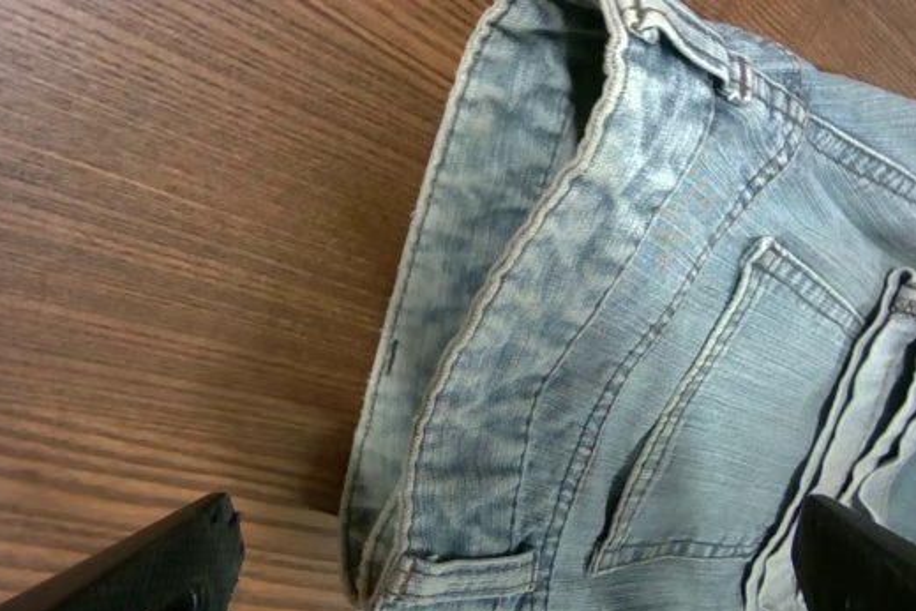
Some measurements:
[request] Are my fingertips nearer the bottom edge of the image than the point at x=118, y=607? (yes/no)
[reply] No
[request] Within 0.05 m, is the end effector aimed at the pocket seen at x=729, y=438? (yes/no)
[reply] No
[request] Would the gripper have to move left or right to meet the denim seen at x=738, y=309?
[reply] Right
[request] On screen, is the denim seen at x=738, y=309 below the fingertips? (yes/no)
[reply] No
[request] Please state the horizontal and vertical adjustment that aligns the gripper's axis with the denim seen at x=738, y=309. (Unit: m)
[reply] Right: 0.083 m; down: 0.020 m
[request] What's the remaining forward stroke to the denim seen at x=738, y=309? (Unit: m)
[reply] 0.126 m
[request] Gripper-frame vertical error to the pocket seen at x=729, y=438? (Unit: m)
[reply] Down: 0.078 m
